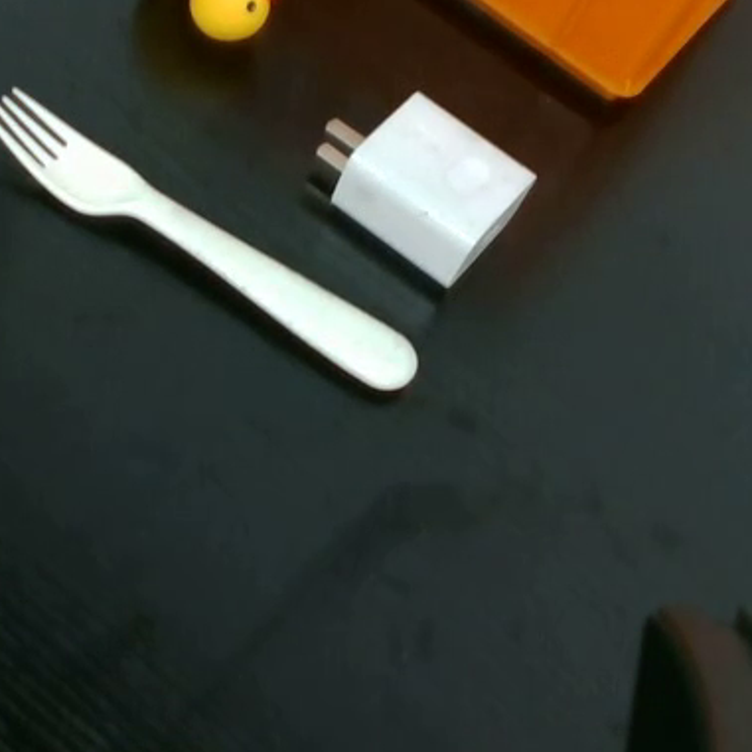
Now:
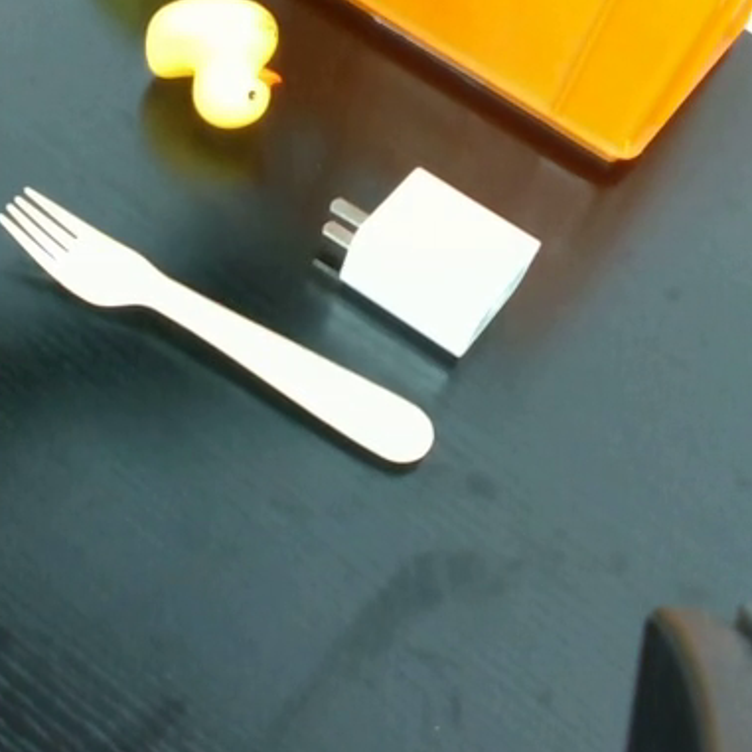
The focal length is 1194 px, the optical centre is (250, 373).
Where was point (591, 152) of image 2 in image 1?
[591, 90]
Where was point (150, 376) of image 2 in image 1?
[134, 290]
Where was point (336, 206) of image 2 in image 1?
[332, 126]
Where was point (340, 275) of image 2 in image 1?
[331, 198]
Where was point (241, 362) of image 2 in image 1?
[227, 281]
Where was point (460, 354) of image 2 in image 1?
[449, 285]
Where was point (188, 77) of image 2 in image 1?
out of view
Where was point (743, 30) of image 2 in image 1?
out of view
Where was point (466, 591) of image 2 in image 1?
[442, 522]
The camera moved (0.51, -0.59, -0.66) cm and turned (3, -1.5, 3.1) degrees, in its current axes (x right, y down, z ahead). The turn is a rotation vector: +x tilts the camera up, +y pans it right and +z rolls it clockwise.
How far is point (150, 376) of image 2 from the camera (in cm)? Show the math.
Match in image 1: (134, 290)
Lens distortion: small
Corrected for the turn = (134, 290) rotated by (-3, 1.5, -3.1) degrees = (163, 358)
Shift in y = 358 − 376 = -18 px
Pixels from centre = 358 − 373 = -15 px
Depth = (focal length × move down − pixels from centre × move ahead) ÷ shift = (1194 × (-0.59) − (-15) × (-0.66)) ÷ (-18) = (-704.46 − 9.9) ÷ (-18) = -714.36 ÷ (-18) = 39.7 cm
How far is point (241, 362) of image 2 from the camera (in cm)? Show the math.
Match in image 1: (227, 281)
Lens distortion: small
Corrected for the turn = (227, 281) rotated by (-3, 1.5, -3.1) degrees = (255, 344)
Shift in y = 344 − 362 = -18 px
Pixels from centre = 344 − 373 = -29 px
Depth = (focal length × move down − pixels from centre × move ahead) ÷ shift = (1194 × (-0.59) − (-29) × (-0.66)) ÷ (-18) = (-704.46 − 19.14) ÷ (-18) = -723.6 ÷ (-18) = 40.2 cm
